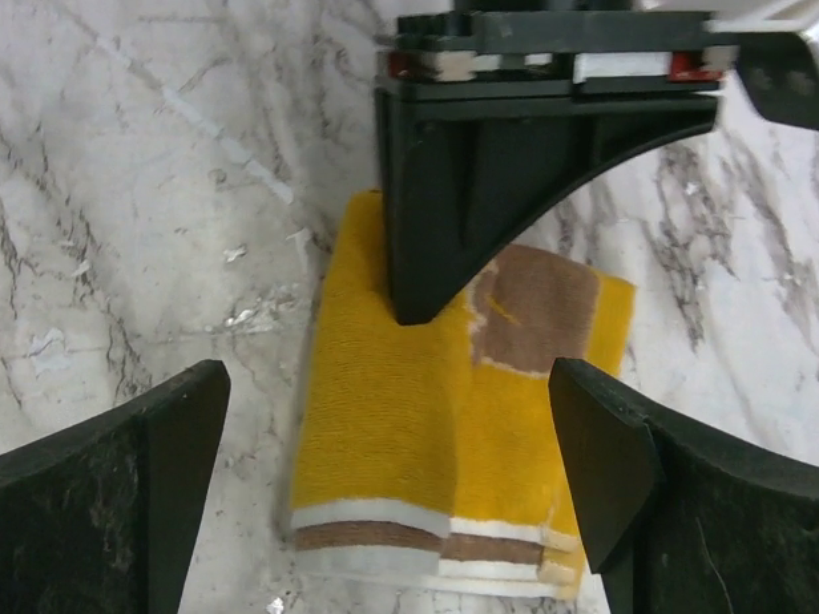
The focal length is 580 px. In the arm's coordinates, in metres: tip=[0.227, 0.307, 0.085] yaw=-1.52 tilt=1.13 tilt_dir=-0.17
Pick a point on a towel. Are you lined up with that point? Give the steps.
Towel: pixel (434, 501)
Spot straight below the gripper: (339, 380)
Gap right in the picture ≈ 0.026 m
Gap up in the picture ≈ -0.037 m
Picture right, in the arm's axes = (cos(yaw), sin(yaw)) = (cos(-1.52), sin(-1.52)) = (0.051, -0.999)
Picture up, in the arm's axes = (-sin(yaw), cos(yaw)) = (0.999, 0.051)
Move = gap right × picture right + gap up × picture up = 0.026 × (0.051, -0.999) + (-0.037) × (0.999, 0.051) = (-0.036, -0.028) m
Goal = tip + move = (0.227, 0.307) + (-0.036, -0.028) = (0.191, 0.279) m
Distance to move = √((-0.036)² + (-0.028)²) = 0.046 m
Lined up (within 0.02 m)? 0.046 ≥ 0.02, so no
